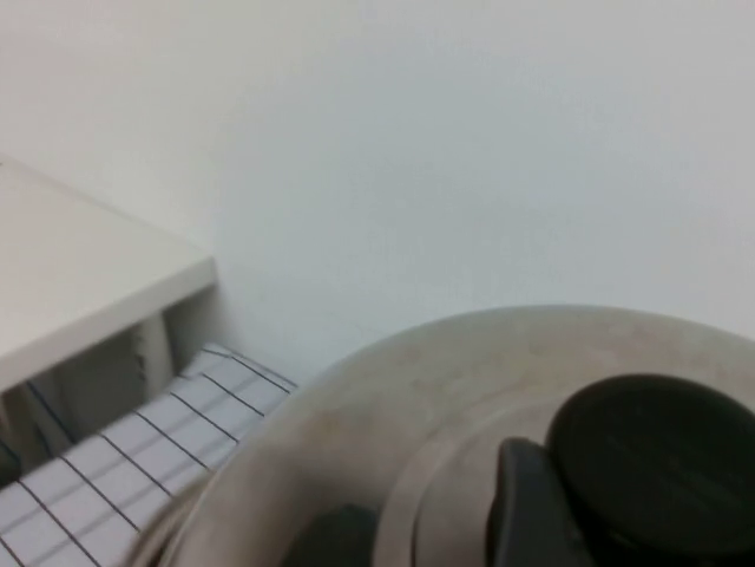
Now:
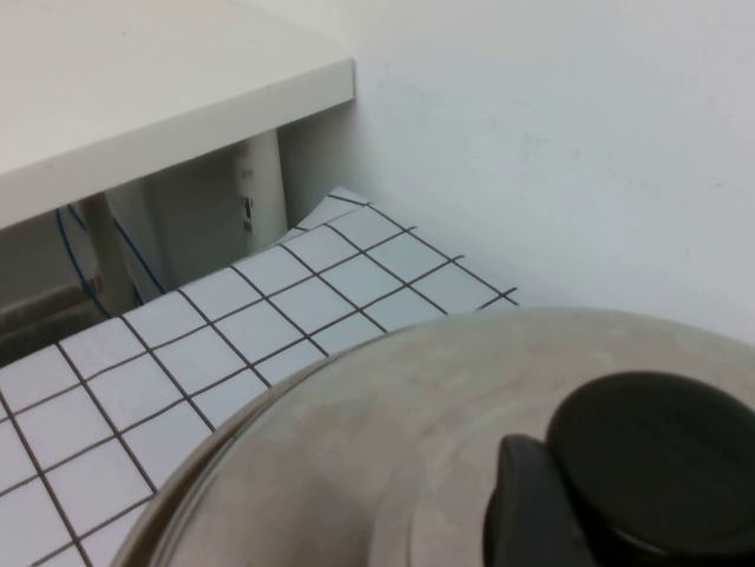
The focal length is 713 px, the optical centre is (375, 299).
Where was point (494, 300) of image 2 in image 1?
hidden
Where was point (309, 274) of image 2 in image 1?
[194, 414]
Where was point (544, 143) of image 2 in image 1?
[339, 314]
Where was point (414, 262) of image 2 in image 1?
[269, 399]
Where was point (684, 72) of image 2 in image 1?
[402, 281]
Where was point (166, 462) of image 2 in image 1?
[108, 553]
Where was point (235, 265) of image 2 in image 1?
[137, 410]
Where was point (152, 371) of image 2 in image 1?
[90, 496]
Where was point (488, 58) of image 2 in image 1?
[300, 265]
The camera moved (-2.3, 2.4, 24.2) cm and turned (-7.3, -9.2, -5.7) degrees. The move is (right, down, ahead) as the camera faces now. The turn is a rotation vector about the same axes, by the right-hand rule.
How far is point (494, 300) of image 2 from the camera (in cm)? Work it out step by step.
Match in image 1: hidden, so can't triangulate
Depth: about 43.8 cm
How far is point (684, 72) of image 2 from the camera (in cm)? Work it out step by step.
Match in image 1: (402, 281)
Lens distortion: small
Without the rotation = (402, 281) rotated by (7.3, 9.2, 5.7) degrees = (526, 197)
Parallax in x = 526 - 684 = -158 px
Pixels from centre = 526 - 375 = 151 px
Depth = (focal length * move right - pixels from centre * move ahead) / parallax = (713 * (-2.3) - 151 * 24.2) / (-158) = (-1639.9 - 3654.2) / (-158) = -5294.1 / (-158) = 33.5 cm
